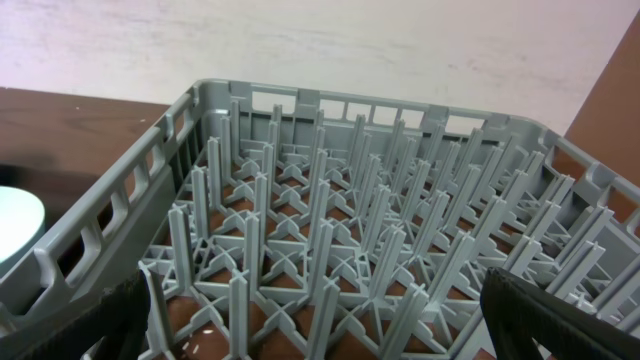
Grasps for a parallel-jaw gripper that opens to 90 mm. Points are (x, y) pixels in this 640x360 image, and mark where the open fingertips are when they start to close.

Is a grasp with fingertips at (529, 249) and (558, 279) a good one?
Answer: No

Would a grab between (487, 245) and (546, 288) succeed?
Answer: Yes

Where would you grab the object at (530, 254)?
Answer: [[495, 259], [535, 271]]

